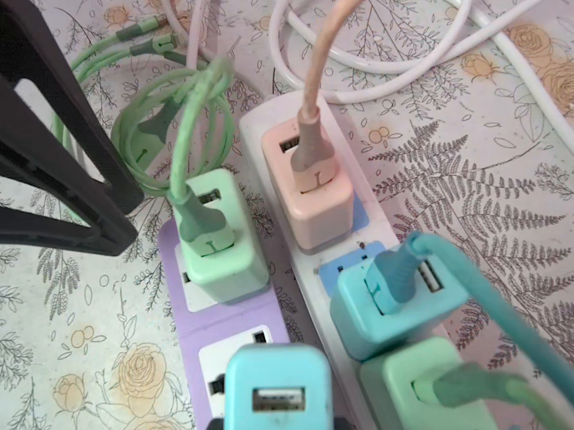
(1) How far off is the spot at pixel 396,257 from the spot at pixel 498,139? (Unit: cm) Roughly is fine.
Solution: I'd say 17 cm.
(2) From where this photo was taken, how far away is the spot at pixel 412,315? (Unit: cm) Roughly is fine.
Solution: It's roughly 11 cm from the lens.
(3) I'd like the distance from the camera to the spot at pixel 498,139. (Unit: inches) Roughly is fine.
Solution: About 9 in.
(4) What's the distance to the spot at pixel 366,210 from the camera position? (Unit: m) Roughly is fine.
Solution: Depth: 0.18 m.
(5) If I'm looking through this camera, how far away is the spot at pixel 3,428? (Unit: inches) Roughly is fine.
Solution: Roughly 7 in from the viewpoint.
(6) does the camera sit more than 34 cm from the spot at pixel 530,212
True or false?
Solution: False.
